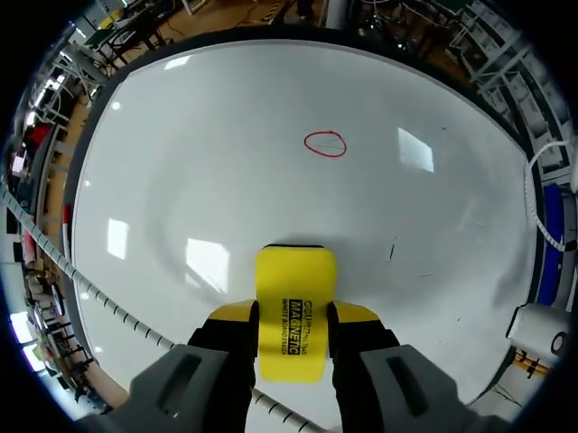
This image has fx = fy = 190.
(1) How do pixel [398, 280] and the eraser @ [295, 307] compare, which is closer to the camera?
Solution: The eraser @ [295, 307].
